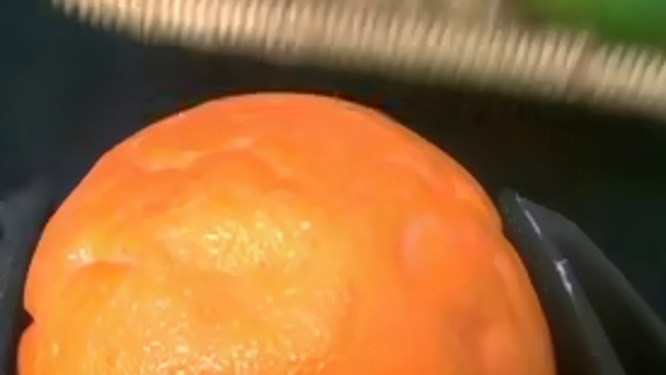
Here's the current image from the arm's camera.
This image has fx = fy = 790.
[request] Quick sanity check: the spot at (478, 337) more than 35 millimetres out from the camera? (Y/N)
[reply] Y
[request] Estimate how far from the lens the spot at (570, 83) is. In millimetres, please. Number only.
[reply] 188
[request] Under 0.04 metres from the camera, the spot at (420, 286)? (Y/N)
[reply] N
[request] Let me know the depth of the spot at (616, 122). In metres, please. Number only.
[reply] 0.257
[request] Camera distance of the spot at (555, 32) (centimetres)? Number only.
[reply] 21.2
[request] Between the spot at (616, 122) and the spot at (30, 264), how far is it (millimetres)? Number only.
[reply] 206
